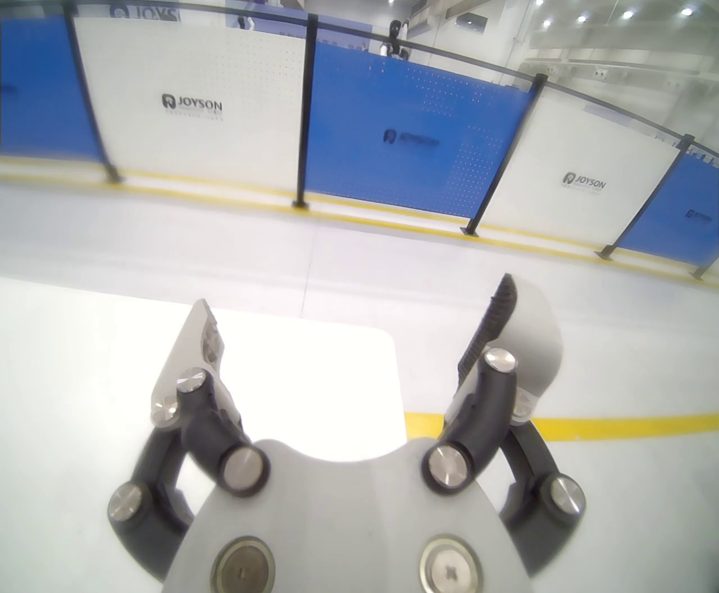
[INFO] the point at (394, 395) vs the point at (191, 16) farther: point at (191, 16)
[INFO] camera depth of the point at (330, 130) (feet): 6
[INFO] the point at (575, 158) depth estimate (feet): 6
